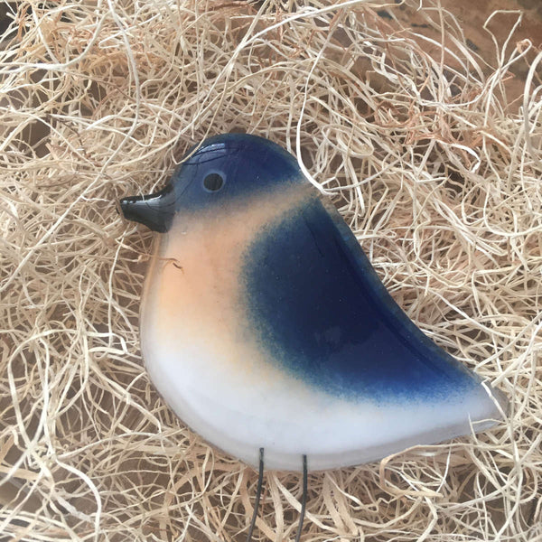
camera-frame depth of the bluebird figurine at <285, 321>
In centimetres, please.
20.1 centimetres
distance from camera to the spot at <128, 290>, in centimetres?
21.6 centimetres
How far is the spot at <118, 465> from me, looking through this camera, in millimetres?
206 millimetres
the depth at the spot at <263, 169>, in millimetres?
204 millimetres
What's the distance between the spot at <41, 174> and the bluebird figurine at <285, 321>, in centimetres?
7.6 centimetres
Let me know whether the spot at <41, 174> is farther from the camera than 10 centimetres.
yes
